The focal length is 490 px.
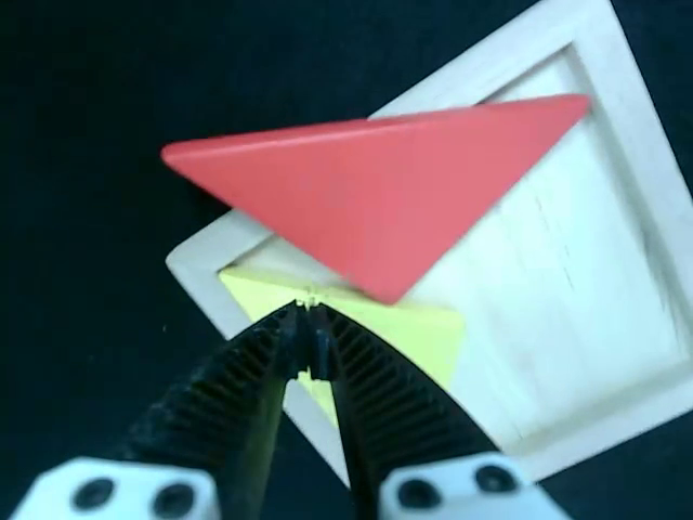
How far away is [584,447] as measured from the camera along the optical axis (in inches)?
6.14

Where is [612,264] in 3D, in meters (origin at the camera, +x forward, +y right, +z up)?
(0.139, 0.076, -0.003)

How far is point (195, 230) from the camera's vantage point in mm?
133

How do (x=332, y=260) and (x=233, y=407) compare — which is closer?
(x=233, y=407)

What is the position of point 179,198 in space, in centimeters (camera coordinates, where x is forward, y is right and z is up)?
(13.0, -4.2, 1.4)

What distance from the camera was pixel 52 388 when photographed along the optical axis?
0.15 m

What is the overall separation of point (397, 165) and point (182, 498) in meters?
0.08

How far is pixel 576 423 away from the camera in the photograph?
6.16 inches

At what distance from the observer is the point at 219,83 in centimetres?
12.1

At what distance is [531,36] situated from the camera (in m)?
0.11

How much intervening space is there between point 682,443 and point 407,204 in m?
0.13

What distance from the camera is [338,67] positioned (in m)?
0.12

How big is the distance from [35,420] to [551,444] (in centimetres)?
16.2

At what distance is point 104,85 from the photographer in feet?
0.40

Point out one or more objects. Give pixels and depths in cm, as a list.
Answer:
- red triangle (368, 190): 11.7 cm
- square wooden tray (563, 260): 13.8 cm

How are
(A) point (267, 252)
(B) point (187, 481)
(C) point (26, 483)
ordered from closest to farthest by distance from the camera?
(B) point (187, 481) → (A) point (267, 252) → (C) point (26, 483)

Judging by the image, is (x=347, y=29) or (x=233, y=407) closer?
(x=233, y=407)

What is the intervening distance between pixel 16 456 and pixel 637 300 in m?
0.20
